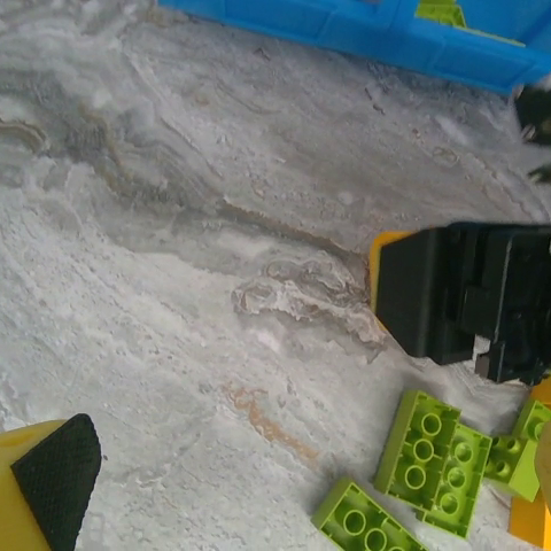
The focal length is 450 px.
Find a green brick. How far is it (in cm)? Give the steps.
Position in the image: (424, 425)
Endpoints: (401, 499), (432, 399)
Size in the image = sqrt((432 - 401)**2 + (499 - 399)**2) = 105 px
True size ~ 6.2 cm
Distance = focal length * true size / size in the image = 450 * 6.2 / 105 = 26.6 cm
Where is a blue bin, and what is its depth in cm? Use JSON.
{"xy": [515, 57], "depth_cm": 31.7}
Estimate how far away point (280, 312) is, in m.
0.291
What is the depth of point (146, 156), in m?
0.295
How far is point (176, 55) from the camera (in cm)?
31.7
